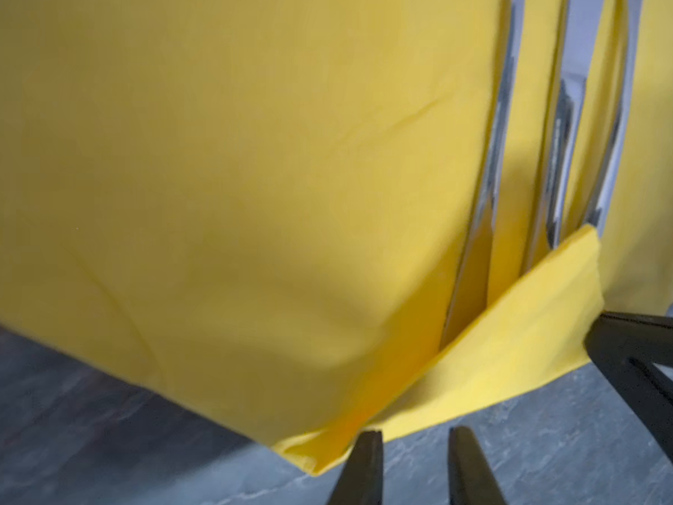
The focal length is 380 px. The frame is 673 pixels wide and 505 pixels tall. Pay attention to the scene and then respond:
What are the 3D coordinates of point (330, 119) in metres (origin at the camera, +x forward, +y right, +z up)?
(0.084, -0.001, 0.027)

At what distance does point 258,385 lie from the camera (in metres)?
0.099

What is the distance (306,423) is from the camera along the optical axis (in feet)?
0.349

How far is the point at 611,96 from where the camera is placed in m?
0.105

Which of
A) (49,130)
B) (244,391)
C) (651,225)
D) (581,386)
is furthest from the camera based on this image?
(581,386)

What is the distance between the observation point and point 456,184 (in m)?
0.099

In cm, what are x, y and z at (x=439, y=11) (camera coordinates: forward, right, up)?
(8.3, 2.4, 5.2)

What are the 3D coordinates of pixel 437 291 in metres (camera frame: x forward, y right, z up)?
(0.107, 0.030, -0.011)

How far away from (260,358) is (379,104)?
6.2cm

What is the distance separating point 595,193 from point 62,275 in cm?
14.0

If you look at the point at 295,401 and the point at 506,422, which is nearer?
the point at 295,401

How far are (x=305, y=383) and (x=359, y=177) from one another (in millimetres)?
51

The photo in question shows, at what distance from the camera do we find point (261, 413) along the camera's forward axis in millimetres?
101

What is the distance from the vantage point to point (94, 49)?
0.072 meters

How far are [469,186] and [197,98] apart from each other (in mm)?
67

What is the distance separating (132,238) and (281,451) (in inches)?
2.47

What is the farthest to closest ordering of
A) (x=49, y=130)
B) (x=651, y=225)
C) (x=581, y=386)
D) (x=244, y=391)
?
(x=581, y=386), (x=651, y=225), (x=244, y=391), (x=49, y=130)

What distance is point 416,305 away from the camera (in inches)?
4.17

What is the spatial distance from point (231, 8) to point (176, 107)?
2.0 centimetres

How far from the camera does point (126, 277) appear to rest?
0.083 metres

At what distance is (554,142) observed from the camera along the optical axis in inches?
4.04

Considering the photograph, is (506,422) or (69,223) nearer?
(69,223)
